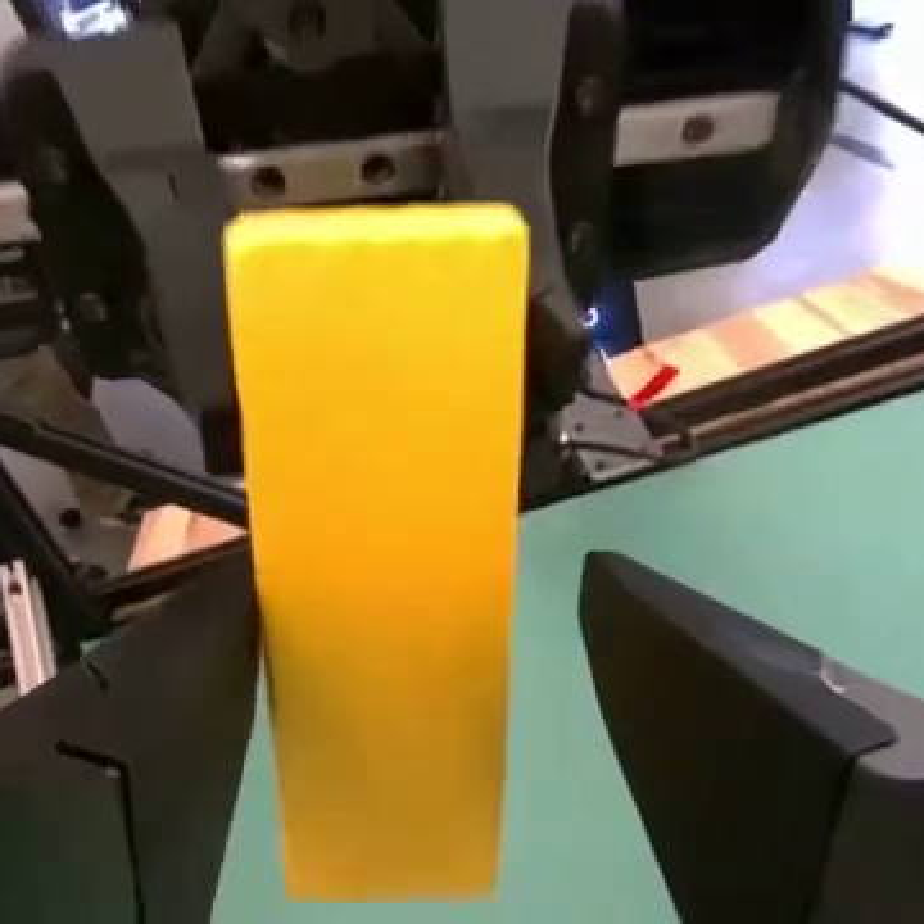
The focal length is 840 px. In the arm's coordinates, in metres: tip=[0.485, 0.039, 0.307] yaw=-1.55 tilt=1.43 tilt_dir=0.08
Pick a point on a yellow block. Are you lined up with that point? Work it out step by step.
Yellow block: at (376, 291)
Going straight down, the gripper lands at: (443, 603)
Offset right in the picture ~ 0.007 m (measured parallel to the ground, though from here the point appears left of the landing spot)
Offset up in the picture ~ -0.008 m (measured parallel to the ground, though from here the point appears above the landing spot)
Picture right, in the arm's axes = (cos(yaw), sin(yaw)) = (cos(-1.55), sin(-1.55)) = (0.021, -1.000)
Picture up, in the arm's axes = (-sin(yaw), cos(yaw)) = (1.000, 0.021)
Move = offset right * picture right + offset up * picture up = 0.007 * (0.021, -1.000) + (-0.008) * (1.000, 0.021) = (-0.008, -0.007) m
New position = tip + move = (0.485, 0.039) + (-0.008, -0.007) = (0.477, 0.032) m
Distance to move = sqrt((-0.008)**2 + (-0.007)**2) = 0.011 m
Lined up (within 0.02 m)? 0.011 < 0.02, so yes
